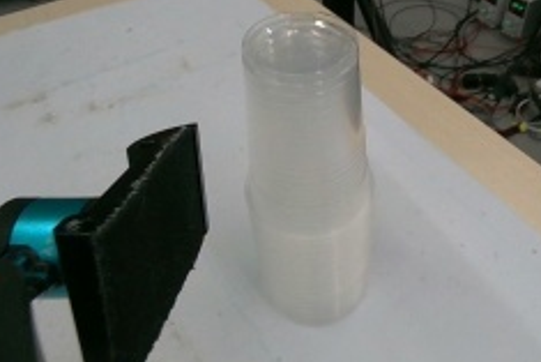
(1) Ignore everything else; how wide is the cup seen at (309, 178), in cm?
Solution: Side to side, the width of the cup seen at (309, 178) is about 5.6 cm.
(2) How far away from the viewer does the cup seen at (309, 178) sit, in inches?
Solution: The cup seen at (309, 178) lies at roughly 8.9 in from the camera.
